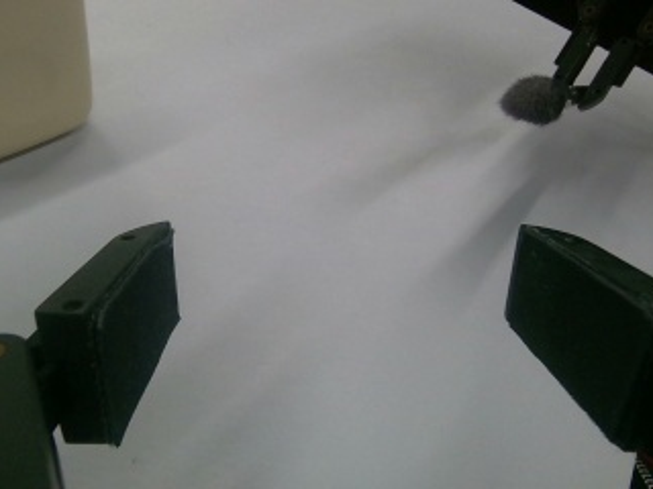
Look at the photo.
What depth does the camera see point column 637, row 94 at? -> roughly 18.2 in
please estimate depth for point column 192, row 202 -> roughly 8.5 in
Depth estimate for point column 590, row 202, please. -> roughly 12.8 in
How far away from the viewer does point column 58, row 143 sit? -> roughly 8.4 in
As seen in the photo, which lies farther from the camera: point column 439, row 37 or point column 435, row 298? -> point column 439, row 37
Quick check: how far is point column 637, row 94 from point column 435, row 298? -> roughly 15.4 in
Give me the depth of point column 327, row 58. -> roughly 13.4 in
